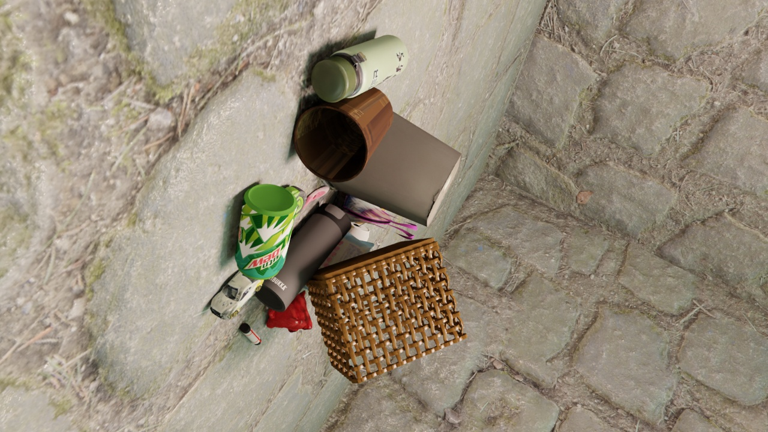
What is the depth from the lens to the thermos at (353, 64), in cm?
92.4
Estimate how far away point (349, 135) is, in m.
0.889
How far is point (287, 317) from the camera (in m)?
1.197
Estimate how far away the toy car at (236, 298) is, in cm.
94.9
